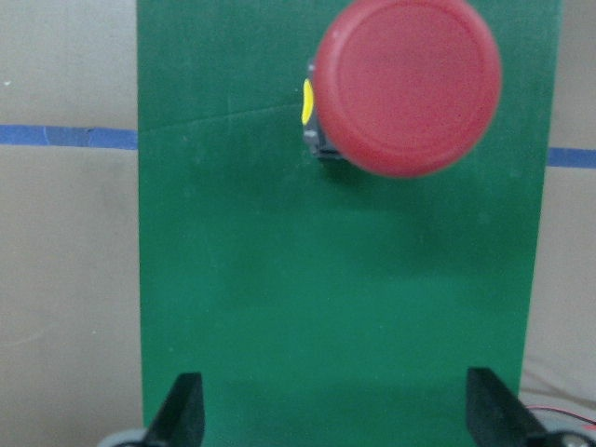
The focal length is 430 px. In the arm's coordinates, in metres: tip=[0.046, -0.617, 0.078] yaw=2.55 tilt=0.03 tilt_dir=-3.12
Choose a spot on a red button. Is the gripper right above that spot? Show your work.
Red button: pixel (408, 69)
Spot straight below the gripper: (329, 368)
Error right in the image ≈ 0.015 m
Error up in the image ≈ 0.098 m
Image right, in the arm's axes = (cos(yaw), sin(yaw)) = (cos(2.55), sin(2.55)) = (-0.830, 0.558)
Image up, in the arm's axes = (-sin(yaw), cos(yaw)) = (-0.558, -0.830)
Move = error right × image right + error up × image up = 0.015 × (-0.830, 0.558) + 0.098 × (-0.558, -0.830) = (-0.067, -0.073) m
Target = tip + move = (0.046, -0.617) + (-0.067, -0.073) = (-0.021, -0.690) m
Distance to move = √((-0.067)² + (-0.073)²) = 0.099 m
Lined up (within 0.02 m)? 0.099 ≥ 0.02, so no
